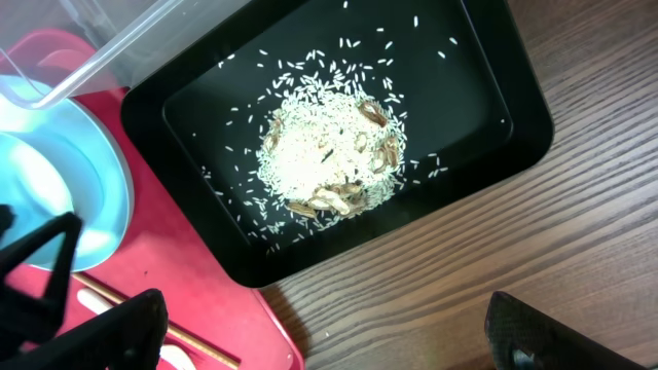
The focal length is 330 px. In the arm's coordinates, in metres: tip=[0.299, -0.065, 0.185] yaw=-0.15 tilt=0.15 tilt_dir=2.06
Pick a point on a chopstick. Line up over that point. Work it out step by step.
Chopstick: pixel (175, 330)
Going straight down, the gripper lands at: (347, 157)
Gap right in the image ≈ -0.182 m
Gap up in the image ≈ -0.198 m
Image right, in the arm's axes = (cos(yaw), sin(yaw)) = (cos(-0.15), sin(-0.15)) = (0.989, -0.149)
Image up, in the arm's axes = (-sin(yaw), cos(yaw)) = (0.149, 0.989)
Move = gap right × image right + gap up × image up = -0.182 × (0.989, -0.149) + (-0.198) × (0.149, 0.989) = (-0.209, -0.169) m
Target = tip + move = (0.299, -0.065) + (-0.209, -0.169) = (0.090, -0.234) m
Distance to move = √((-0.209)² + (-0.169)²) = 0.269 m
Already lined up (within 0.02 m)? 0.269 ≥ 0.02, so no
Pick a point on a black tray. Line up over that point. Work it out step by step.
Black tray: pixel (478, 121)
Going straight down, the gripper lands at: (347, 157)
Gap right in the image ≈ 0.101 m
Gap up in the image ≈ 0.030 m
Image right, in the arm's axes = (cos(yaw), sin(yaw)) = (cos(-0.15), sin(-0.15)) = (0.989, -0.149)
Image up, in the arm's axes = (-sin(yaw), cos(yaw)) = (0.149, 0.989)
Move = gap right × image right + gap up × image up = 0.101 × (0.989, -0.149) + 0.030 × (0.149, 0.989) = (0.104, 0.015) m
Target = tip + move = (0.299, -0.065) + (0.104, 0.015) = (0.403, -0.050) m
Distance to move = √(0.104² + 0.015²) = 0.105 m
Already lined up (within 0.02 m)? 0.105 ≥ 0.02, so no
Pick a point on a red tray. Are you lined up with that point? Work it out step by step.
Red tray: pixel (162, 260)
Going straight down, the gripper lands at: (347, 157)
Gap right in the image ≈ -0.183 m
Gap up in the image ≈ -0.113 m
Image right, in the arm's axes = (cos(yaw), sin(yaw)) = (cos(-0.15), sin(-0.15)) = (0.989, -0.149)
Image up, in the arm's axes = (-sin(yaw), cos(yaw)) = (0.149, 0.989)
Move = gap right × image right + gap up × image up = -0.183 × (0.989, -0.149) + (-0.113) × (0.149, 0.989) = (-0.198, -0.084) m
Target = tip + move = (0.299, -0.065) + (-0.198, -0.084) = (0.101, -0.149) m
Distance to move = √((-0.198)² + (-0.084)²) = 0.215 m
Lined up (within 0.02 m)? 0.215 ≥ 0.02, so no
